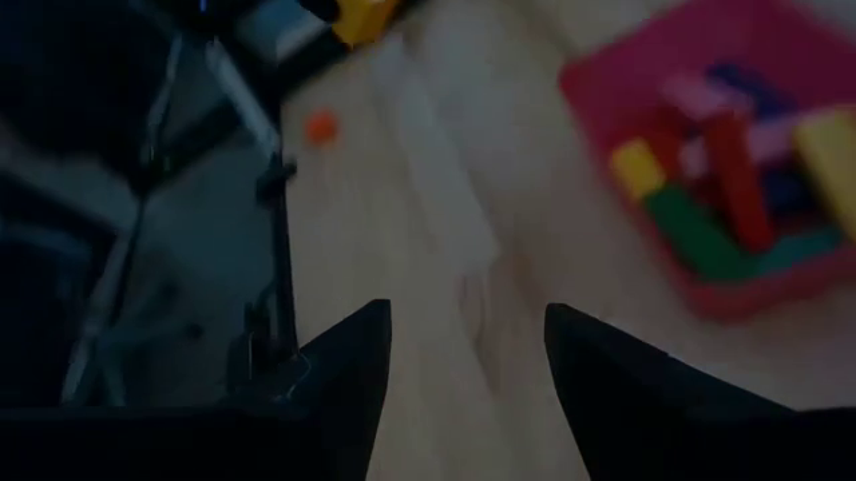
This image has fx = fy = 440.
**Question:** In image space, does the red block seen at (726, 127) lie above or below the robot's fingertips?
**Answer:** Above

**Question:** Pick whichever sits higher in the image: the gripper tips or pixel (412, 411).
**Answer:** The gripper tips

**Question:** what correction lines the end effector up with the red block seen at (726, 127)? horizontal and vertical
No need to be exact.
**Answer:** Right by 143 mm, up by 33 mm

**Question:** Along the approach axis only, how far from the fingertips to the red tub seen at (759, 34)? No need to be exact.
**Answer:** 199 mm

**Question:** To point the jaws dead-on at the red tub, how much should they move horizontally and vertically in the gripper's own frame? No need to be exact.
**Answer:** Right by 191 mm, up by 83 mm

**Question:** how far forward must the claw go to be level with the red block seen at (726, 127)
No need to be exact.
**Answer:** 136 mm

